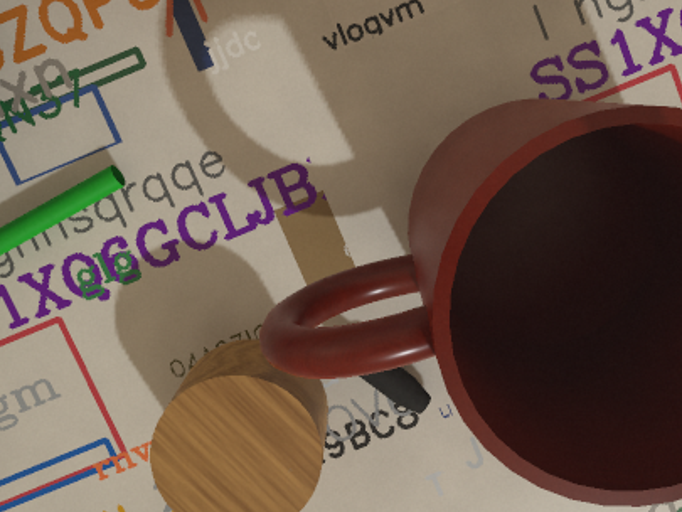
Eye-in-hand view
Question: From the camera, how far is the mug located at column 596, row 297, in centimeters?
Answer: 21.3 centimeters

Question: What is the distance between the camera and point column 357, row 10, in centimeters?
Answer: 20.3 centimeters

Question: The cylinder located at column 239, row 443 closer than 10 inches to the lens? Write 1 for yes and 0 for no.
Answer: 1

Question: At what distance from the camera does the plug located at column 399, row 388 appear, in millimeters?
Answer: 216 millimeters

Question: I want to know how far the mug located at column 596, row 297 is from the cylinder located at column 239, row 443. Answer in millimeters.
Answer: 104 millimeters

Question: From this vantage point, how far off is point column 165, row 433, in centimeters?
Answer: 20.1 centimeters

